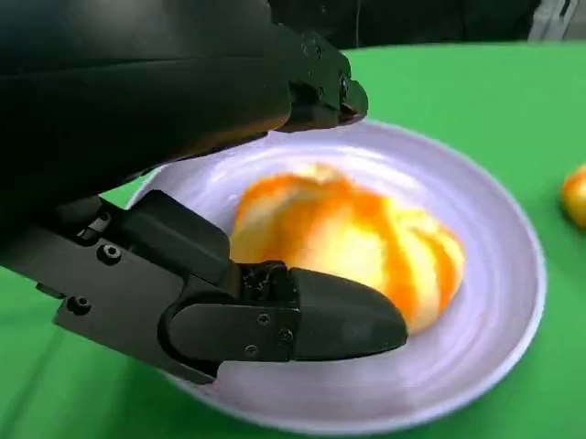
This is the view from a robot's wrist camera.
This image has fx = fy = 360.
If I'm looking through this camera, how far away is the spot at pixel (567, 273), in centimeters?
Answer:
about 17.6 centimeters
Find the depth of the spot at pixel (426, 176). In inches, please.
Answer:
about 8.7 inches
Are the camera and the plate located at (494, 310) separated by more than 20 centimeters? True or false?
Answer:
false
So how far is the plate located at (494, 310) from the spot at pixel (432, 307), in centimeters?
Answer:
about 3.2 centimeters
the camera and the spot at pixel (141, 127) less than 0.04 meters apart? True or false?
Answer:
false
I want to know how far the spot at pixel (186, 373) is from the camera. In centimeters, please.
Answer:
about 8.9 centimeters
